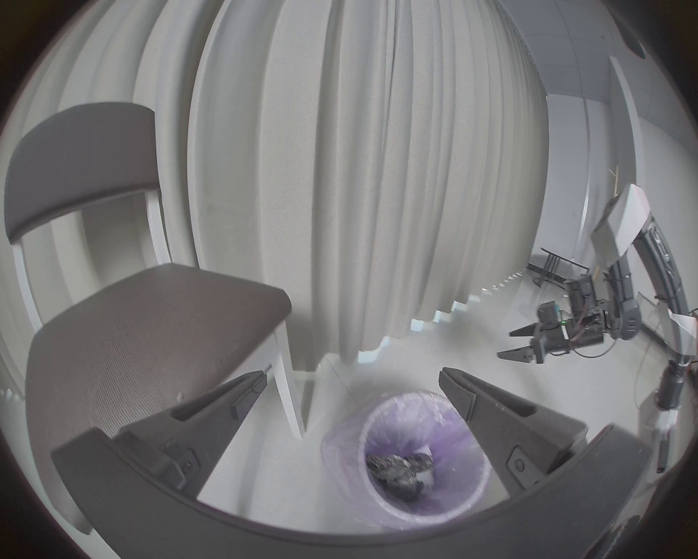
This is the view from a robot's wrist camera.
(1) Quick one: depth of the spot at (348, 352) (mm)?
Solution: 630 millimeters
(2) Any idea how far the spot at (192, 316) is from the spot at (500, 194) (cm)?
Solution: 139.0 centimeters
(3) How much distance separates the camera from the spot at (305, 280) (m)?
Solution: 0.466 meters
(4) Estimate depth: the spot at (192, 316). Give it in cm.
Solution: 17.6 centimeters
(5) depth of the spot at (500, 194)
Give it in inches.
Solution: 34.0 inches
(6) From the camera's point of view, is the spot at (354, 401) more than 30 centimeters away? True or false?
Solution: True
